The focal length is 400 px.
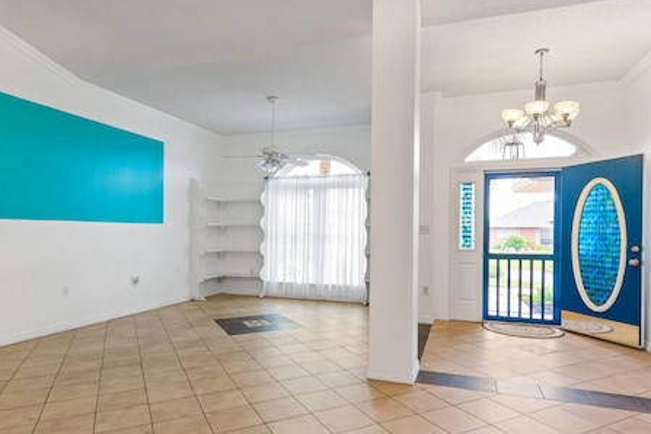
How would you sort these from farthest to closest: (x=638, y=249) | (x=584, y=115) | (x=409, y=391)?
(x=584, y=115) > (x=638, y=249) > (x=409, y=391)

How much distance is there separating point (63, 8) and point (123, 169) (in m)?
2.52

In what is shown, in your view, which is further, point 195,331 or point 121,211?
point 121,211

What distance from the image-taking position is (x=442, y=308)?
5.56 metres

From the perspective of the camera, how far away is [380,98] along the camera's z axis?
328 cm

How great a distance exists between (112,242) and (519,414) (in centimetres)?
523

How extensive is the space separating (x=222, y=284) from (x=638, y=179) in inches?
266

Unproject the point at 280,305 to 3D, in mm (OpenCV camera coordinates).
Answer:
(-768, 1502, 6689)

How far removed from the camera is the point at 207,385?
312 cm

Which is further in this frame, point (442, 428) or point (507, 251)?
point (507, 251)

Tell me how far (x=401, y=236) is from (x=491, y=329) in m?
2.65

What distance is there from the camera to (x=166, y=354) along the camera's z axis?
3891mm

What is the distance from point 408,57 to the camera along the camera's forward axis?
10.5ft

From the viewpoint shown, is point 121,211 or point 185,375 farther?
point 121,211

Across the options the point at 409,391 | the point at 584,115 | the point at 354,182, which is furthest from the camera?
the point at 354,182

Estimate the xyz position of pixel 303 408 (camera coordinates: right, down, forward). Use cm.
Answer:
(-15, 134, 272)

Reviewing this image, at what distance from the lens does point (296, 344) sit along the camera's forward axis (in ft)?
14.1

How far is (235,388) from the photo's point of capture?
3065mm

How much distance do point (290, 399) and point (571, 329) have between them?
13.0 ft

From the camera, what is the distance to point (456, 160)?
5602 millimetres

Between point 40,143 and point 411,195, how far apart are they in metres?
4.24

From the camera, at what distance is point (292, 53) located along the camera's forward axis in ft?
14.2

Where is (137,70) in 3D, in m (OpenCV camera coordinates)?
(-2.23, -1.73, 4.81)
